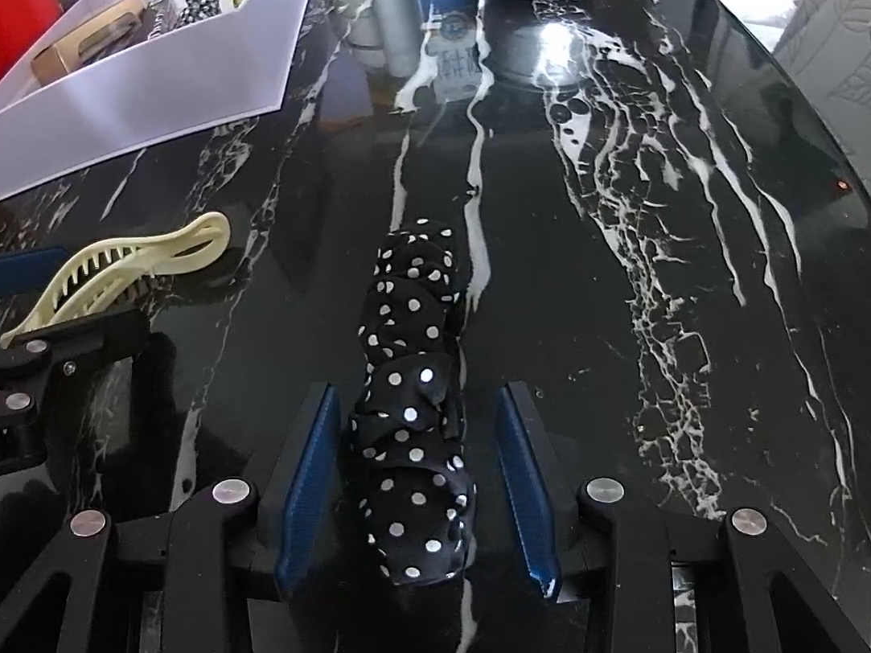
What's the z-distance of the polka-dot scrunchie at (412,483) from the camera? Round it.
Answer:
The depth is 10 cm.
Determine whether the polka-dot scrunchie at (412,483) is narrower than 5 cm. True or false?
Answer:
true
